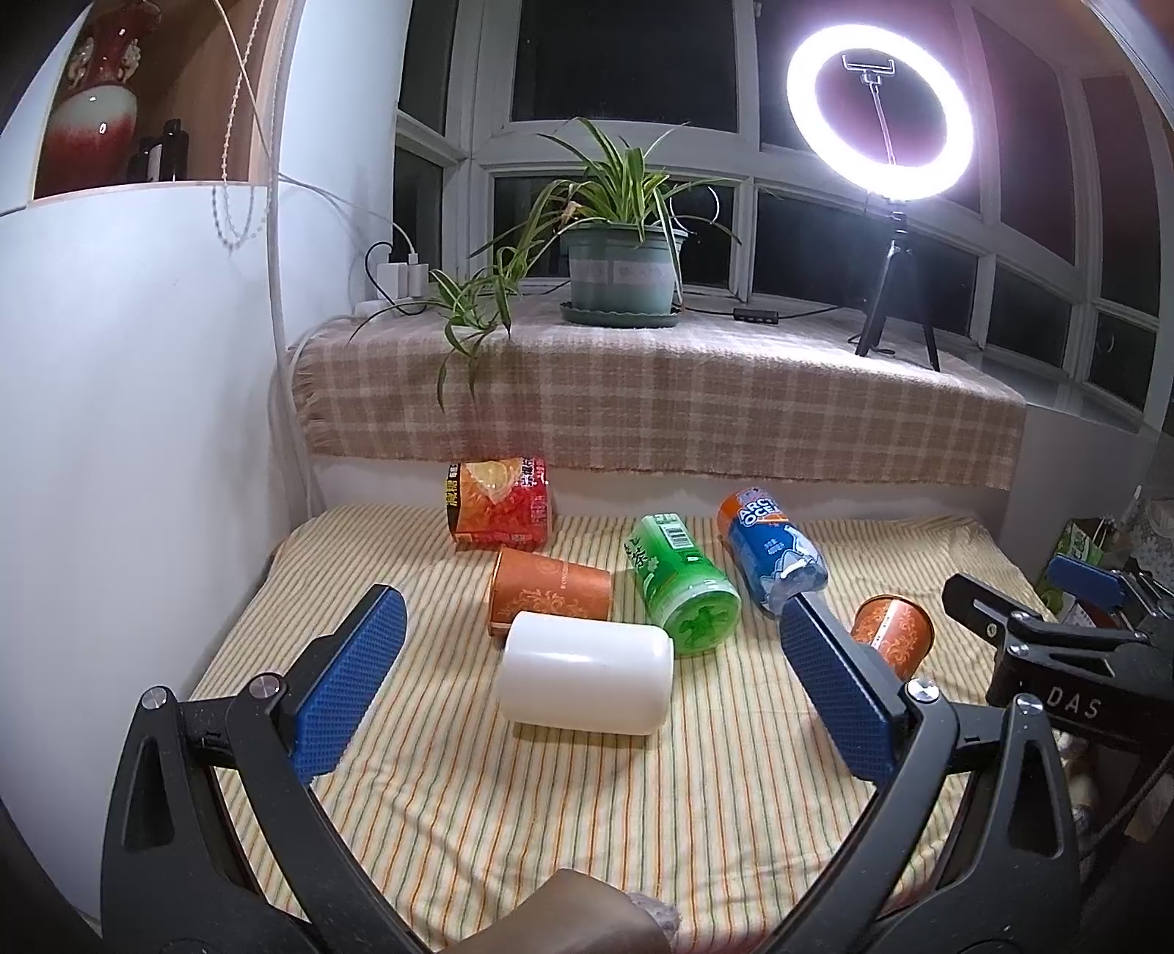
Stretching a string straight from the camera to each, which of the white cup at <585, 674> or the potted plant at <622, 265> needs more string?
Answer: the potted plant
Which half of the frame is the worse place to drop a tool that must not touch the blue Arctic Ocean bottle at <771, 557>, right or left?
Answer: right
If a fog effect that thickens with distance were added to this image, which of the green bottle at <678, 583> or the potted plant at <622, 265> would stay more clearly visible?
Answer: the green bottle
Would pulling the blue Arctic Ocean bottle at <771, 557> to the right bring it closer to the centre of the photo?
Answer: no
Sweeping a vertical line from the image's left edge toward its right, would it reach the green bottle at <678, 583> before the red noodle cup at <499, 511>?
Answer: no
